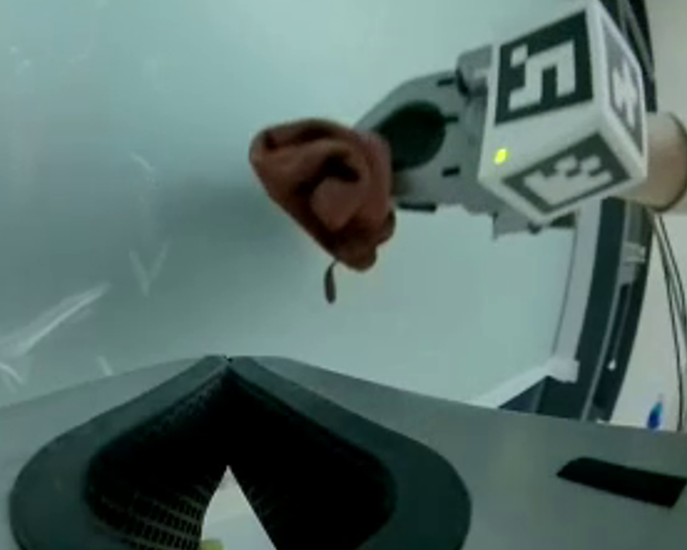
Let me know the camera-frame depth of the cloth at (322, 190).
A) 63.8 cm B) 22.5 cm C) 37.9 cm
B) 22.5 cm
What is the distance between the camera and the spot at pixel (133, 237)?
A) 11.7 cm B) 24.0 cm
B) 24.0 cm
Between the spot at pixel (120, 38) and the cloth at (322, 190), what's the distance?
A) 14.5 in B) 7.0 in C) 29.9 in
B) 7.0 in
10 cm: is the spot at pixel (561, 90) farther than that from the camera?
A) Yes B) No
A) Yes
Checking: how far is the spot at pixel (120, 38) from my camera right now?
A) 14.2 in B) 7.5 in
B) 7.5 in
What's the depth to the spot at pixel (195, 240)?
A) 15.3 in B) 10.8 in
B) 10.8 in
